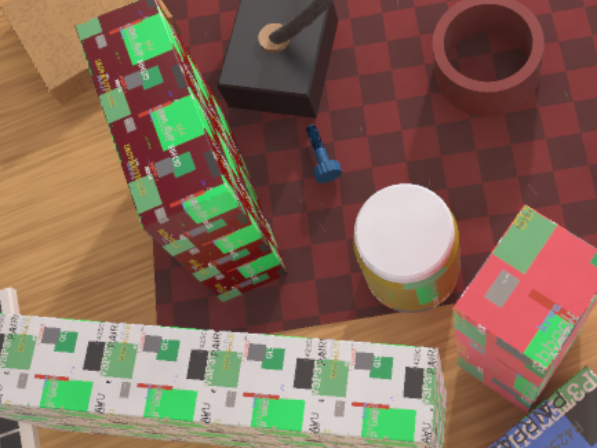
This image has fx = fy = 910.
**Question:** The spot at <519, 247> to the box at <192, 385>, how far?
Options: 0.533 m | 0.214 m | 0.338 m | 0.135 m
**Answer:** 0.214 m

**Question:** The spot at <279, 72> to the spot at <321, 35>, how far?
Options: 0.098 m | 0.051 m
**Answer:** 0.051 m

**Question:** The spot at <487, 236> to the spot at <235, 440>, how far?
Options: 0.265 m | 0.100 m | 0.061 m | 0.163 m
**Answer:** 0.265 m

**Question:** The spot at <258, 83> to the spot at <157, 404>, how far?
Options: 0.328 m | 0.171 m | 0.628 m
**Answer:** 0.328 m

**Question:** what is distance of the spot at <157, 404> to the camera
Options: 2.271 m | 0.560 m | 1.128 m | 0.278 m
**Answer:** 0.560 m

**Question:** What's the distance to the spot at <519, 247> from the camera position?
Options: 0.542 m | 1.148 m | 2.429 m
**Answer:** 0.542 m

**Question:** Let me know the depth of the box at <192, 385>.
Options: 0.283 m | 0.398 m | 0.788 m | 0.560 m
**Answer:** 0.560 m

